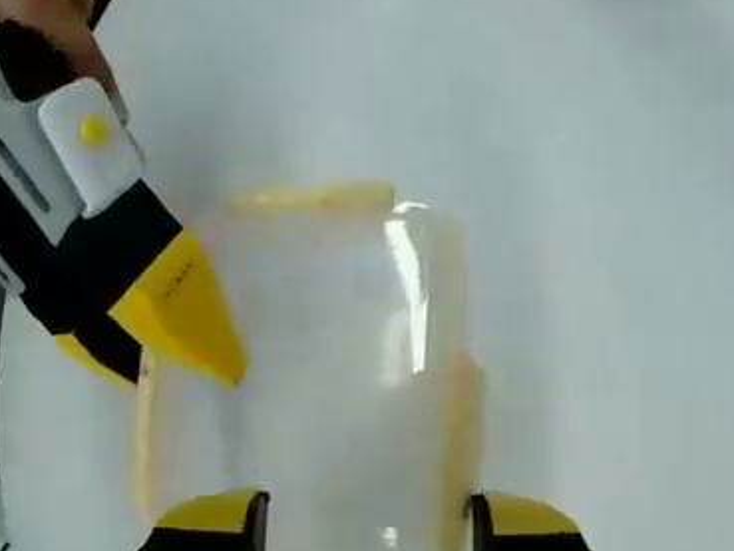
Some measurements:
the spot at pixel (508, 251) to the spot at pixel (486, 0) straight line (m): 0.214
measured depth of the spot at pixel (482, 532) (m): 0.081
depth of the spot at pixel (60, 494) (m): 0.201
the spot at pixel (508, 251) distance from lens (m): 0.209
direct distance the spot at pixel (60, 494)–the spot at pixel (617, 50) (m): 0.509
